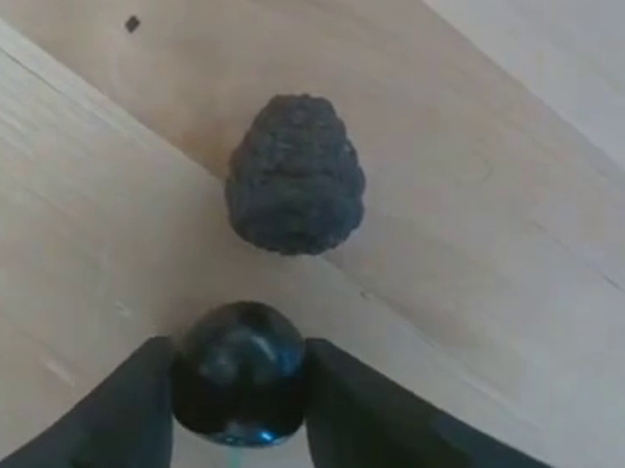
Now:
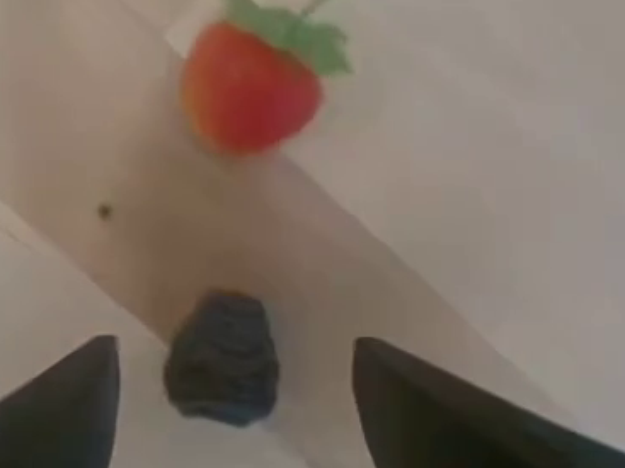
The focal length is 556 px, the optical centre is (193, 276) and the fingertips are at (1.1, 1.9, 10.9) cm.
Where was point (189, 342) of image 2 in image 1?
[260, 146]
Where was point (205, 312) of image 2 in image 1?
[271, 115]
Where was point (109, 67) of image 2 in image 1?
out of view
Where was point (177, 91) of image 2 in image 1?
out of view
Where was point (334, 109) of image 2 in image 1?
out of view
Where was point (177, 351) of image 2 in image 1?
[242, 166]
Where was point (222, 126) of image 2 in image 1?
out of view
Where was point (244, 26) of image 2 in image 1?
out of view
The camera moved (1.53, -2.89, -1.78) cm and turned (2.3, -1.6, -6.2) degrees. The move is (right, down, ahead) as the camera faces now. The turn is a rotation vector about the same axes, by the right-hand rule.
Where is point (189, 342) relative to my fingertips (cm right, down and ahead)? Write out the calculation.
Same point in image 1: (260, 146)
Lens distortion: small
Corrected for the turn = (260, 146) rotated by (-2.3, 1.6, 6.2) degrees = (288, 178)
Shift in y = 178 - 342 = -164 px
Pixels from centre = 178 - 276 = -98 px
Depth = (focal length * move down - pixels from centre * move ahead) / shift = (556 * (-2.89) - (-98) * (-1.78)) / (-164) = (-1606.84 - 174.44) / (-164) = -1781.28 / (-164) = 10.9 cm
Right of the camera = (x - centre x) * depth / focal length = (189 - 193) * 10.9 / 556 = -0.1 cm
Down from the camera = (y - centre y) * depth / focal length = (342 - 276) * 10.9 / 556 = 1.3 cm
From the fingertips = (right, down, depth) - fingertips = (-0.1, 1.3, 10.9) - (1.1, 1.9, 10.9) = (-1.2, -0.6, 0.0) cm
Is that point where the fingertips would close? yes
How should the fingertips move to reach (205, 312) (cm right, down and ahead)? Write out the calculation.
Same point in image 1: (271, 115)
Lens distortion: small
Corrected for the turn = (271, 115) rotated by (-2.3, 1.6, 6.2) degrees = (302, 148)
Shift in y = 148 - 312 = -164 px
Pixels from centre = 148 - 276 = -128 px
Depth = (focal length * move down - pixels from centre * move ahead) / shift = (556 * (-2.89) - (-128) * (-1.78)) / (-164) = (-1606.84 - 227.84) / (-164) = -1834.68 / (-164) = 11.2 cm
Right of the camera = (x - centre x) * depth / focal length = (205 - 193) * 11.2 / 556 = 0.2 cm
Down from the camera = (y - centre y) * depth / focal length = (312 - 276) * 11.2 / 556 = 0.7 cm
From the fingertips = (right, down, depth) - fingertips = (0.2, 0.7, 11.2) - (1.1, 1.9, 10.9) = (-0.9, -1.2, 0.3) cm
Is that point where the fingertips would close? maybe
